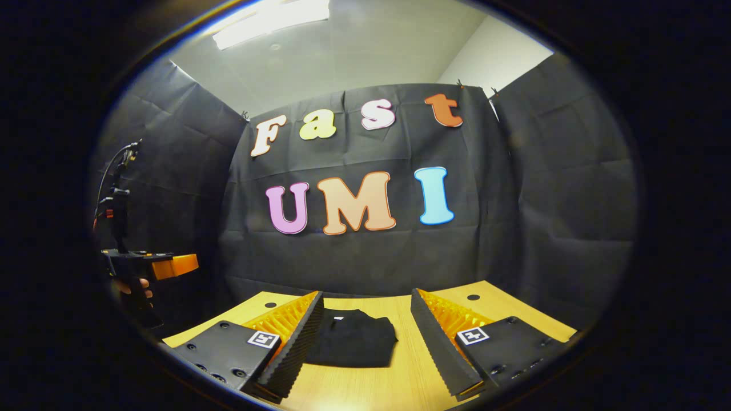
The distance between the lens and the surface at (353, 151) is 932 millimetres.
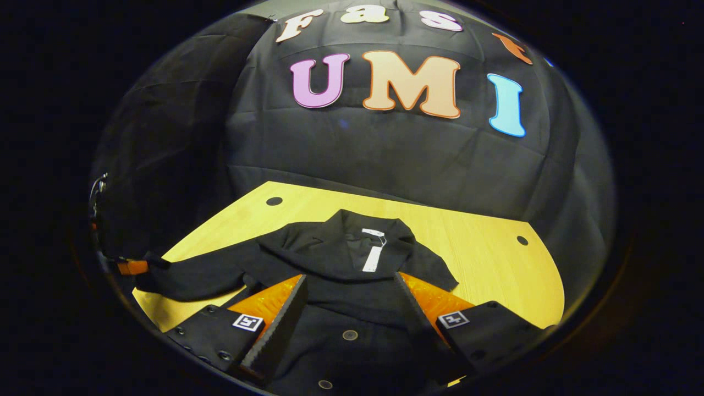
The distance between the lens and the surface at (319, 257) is 353 millimetres.
